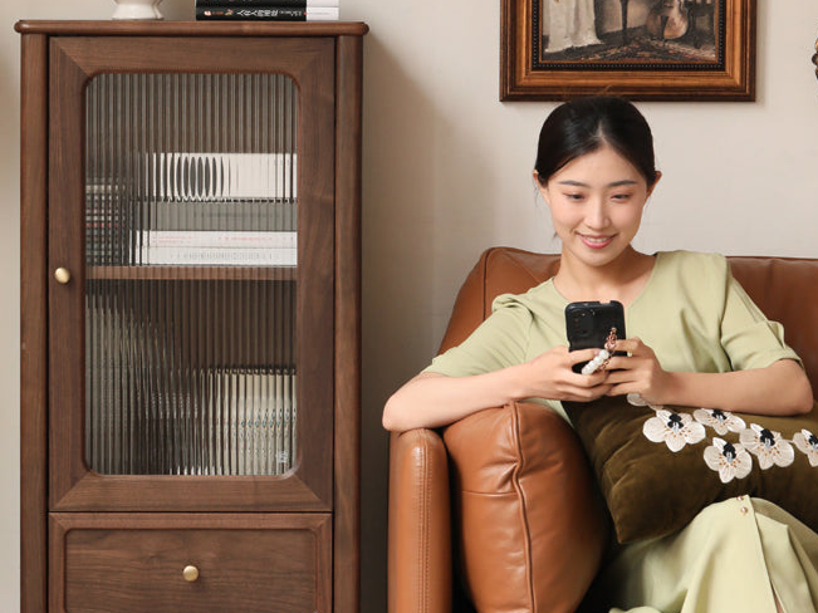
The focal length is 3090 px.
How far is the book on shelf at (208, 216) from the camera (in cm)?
446.5
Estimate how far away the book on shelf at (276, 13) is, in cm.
448.7
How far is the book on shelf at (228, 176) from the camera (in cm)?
446.5
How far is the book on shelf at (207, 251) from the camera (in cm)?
446.3
